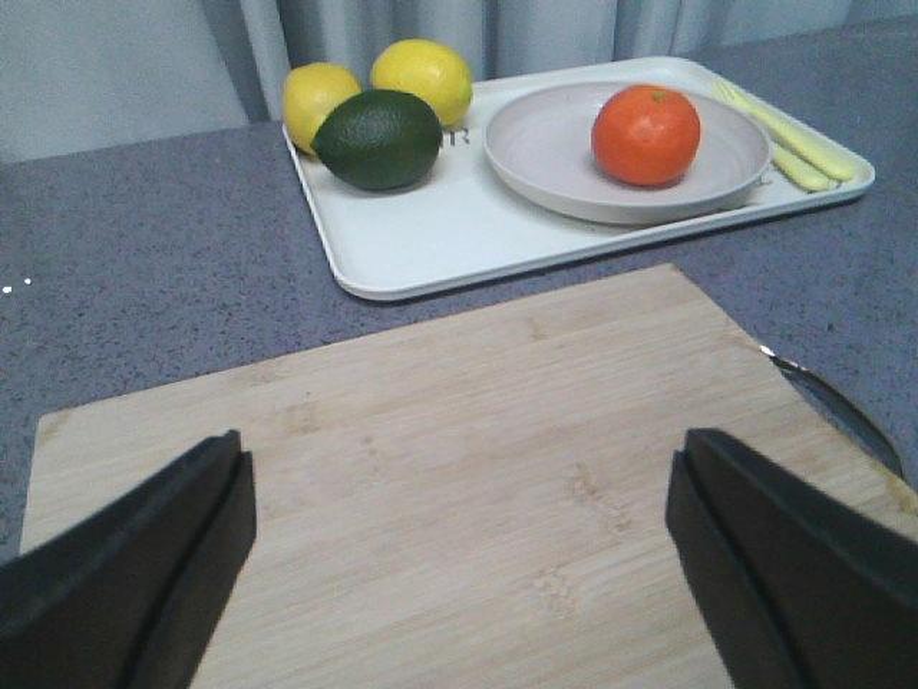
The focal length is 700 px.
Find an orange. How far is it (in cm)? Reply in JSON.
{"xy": [649, 125], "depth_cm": 45.8}
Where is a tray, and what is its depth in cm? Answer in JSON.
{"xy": [456, 230], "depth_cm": 46.0}
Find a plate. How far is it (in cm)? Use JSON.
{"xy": [537, 137], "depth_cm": 56.6}
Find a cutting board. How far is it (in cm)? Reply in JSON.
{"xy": [464, 470], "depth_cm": 29.3}
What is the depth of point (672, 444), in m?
0.303
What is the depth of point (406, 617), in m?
0.244
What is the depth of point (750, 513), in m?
0.088
